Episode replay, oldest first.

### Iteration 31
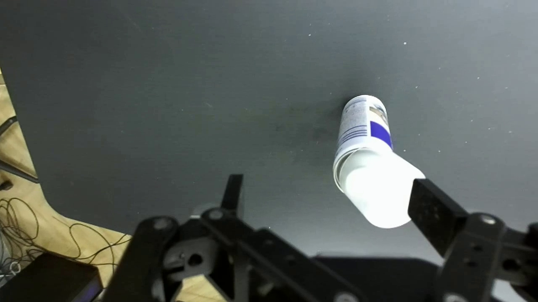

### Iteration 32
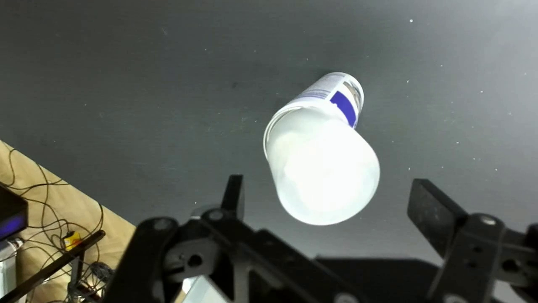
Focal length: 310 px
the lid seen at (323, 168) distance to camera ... 173mm.
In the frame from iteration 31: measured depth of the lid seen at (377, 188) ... 261mm.
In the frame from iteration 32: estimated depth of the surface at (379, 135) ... 365mm.
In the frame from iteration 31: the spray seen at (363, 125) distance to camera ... 335mm.
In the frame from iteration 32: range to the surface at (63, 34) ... 469mm.
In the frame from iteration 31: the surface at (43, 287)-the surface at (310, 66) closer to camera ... The surface at (310, 66).
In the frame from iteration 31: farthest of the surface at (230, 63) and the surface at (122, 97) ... The surface at (122, 97).
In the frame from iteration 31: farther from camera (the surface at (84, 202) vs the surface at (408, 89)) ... The surface at (84, 202).
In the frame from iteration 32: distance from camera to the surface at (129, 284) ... 81mm.
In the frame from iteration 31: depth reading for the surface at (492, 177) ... 444mm.
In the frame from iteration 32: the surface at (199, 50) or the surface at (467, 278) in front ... The surface at (467, 278).
